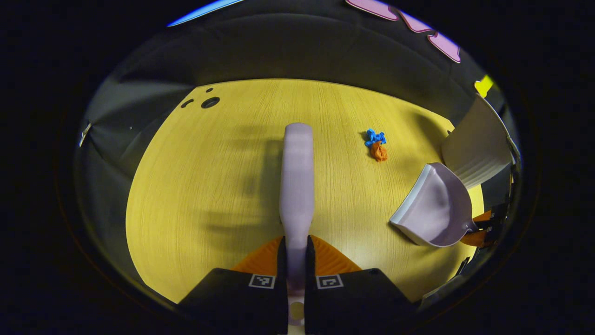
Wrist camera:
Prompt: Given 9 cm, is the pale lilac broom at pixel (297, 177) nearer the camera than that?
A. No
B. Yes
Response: A.

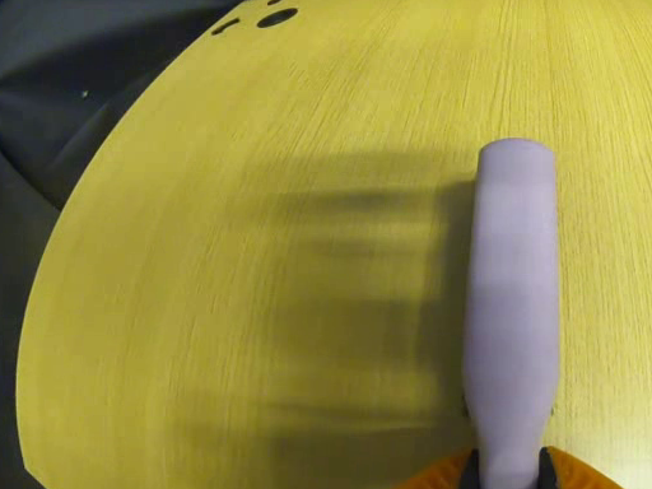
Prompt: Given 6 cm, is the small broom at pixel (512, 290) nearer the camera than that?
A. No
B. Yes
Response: A.

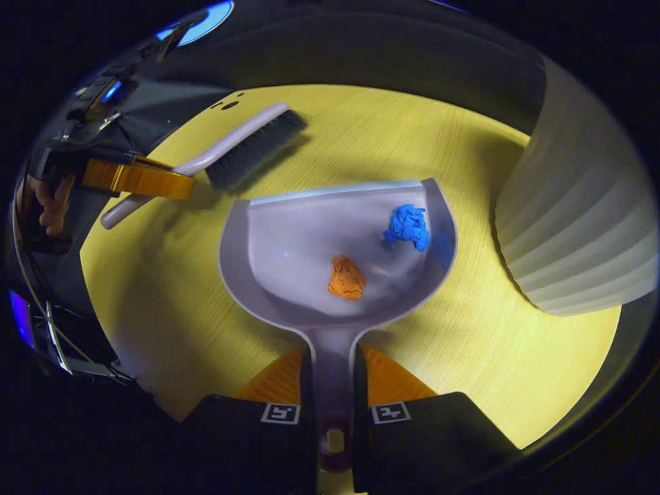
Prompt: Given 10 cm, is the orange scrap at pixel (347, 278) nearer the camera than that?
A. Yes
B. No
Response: B.

